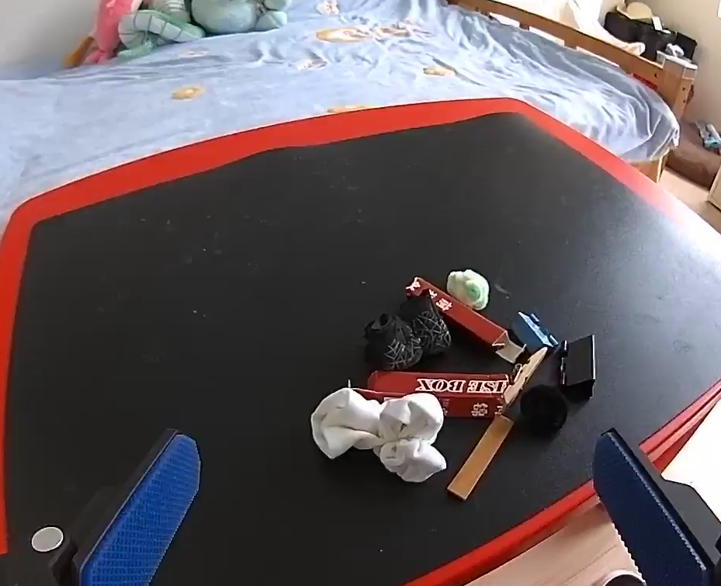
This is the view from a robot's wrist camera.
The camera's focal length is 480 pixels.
How far does the camera sit from the black table near (235, 261), in inches? It may not be in the frame, in which case answer 'unknown'.
approx. 15.1 inches

dist the point at (25, 88) to the bed near (235, 90), in inches? It may not be in the frame, in which case answer 'unknown'.
approx. 26.4 inches

Where in the image can you see a green wad? It may not be in the frame, in which case answer 'unknown'.
(468, 288)

The point at (551, 383) — depth, in inches?
approx. 11.5 inches

Can you tell me whether the point at (81, 18) or the point at (51, 486) is closer to the camera?
the point at (51, 486)

